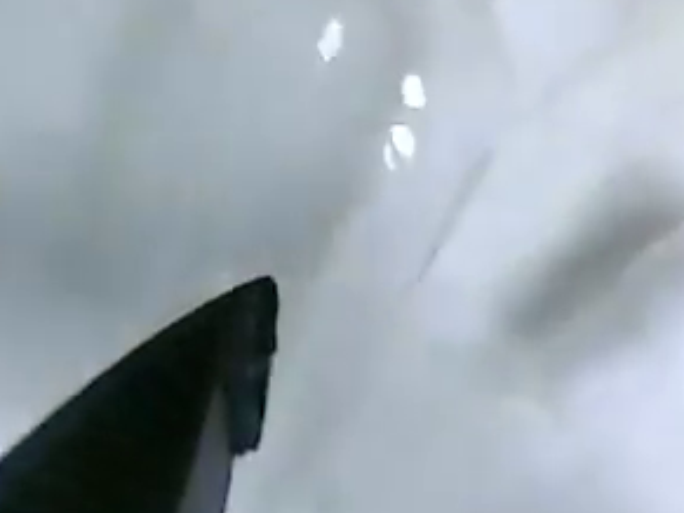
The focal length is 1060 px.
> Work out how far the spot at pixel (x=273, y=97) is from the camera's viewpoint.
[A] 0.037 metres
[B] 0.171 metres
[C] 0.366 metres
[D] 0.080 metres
[B] 0.171 metres
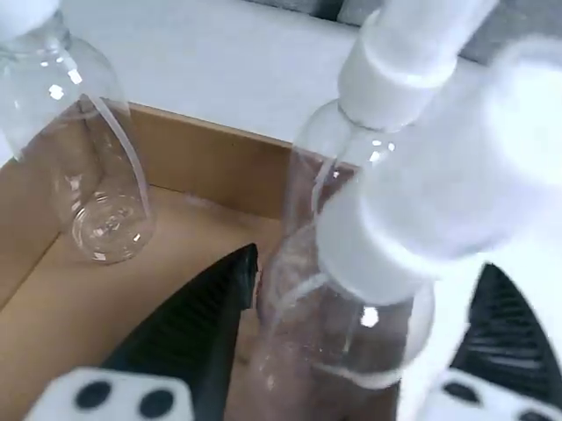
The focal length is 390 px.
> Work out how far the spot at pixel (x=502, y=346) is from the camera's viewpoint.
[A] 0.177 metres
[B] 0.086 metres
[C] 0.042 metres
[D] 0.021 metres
[B] 0.086 metres
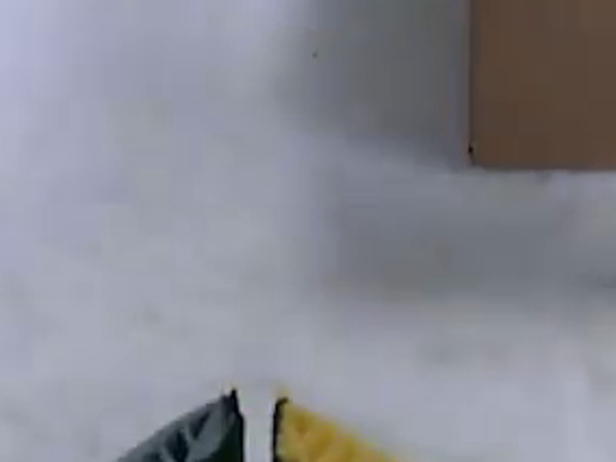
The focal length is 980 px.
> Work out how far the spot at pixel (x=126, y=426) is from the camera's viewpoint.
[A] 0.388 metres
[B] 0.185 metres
[B] 0.185 metres
